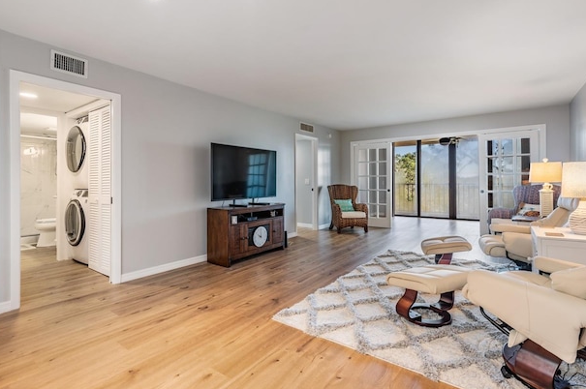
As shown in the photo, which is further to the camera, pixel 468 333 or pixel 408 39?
pixel 408 39

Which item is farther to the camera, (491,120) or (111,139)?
(491,120)

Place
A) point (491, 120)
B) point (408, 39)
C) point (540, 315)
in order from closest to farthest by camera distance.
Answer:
point (540, 315), point (408, 39), point (491, 120)

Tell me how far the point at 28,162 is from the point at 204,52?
215 inches

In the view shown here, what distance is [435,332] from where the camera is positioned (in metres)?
2.11

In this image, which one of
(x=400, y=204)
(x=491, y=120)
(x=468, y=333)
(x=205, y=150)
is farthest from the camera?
(x=400, y=204)

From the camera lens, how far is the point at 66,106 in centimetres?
405

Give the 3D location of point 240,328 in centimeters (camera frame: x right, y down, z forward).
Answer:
(-40, 102, 227)

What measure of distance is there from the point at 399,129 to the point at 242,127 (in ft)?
12.6

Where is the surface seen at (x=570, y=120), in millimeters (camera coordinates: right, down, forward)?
(4725, -1264, 4971)

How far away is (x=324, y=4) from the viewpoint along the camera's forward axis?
2166 millimetres

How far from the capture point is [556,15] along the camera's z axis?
2.33m

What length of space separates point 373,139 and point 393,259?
3920 millimetres

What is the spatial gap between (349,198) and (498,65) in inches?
159

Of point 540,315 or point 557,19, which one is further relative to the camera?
point 557,19

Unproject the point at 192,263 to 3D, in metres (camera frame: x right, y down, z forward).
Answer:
(-1.38, 0.95, 4.08)

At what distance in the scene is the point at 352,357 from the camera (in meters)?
1.87

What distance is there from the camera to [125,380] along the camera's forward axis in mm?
1678

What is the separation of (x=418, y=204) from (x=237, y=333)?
8.62 m

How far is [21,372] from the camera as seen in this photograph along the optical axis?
1767mm

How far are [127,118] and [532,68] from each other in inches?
186

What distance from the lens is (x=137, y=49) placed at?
292 centimetres

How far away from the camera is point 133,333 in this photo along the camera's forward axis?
7.27ft
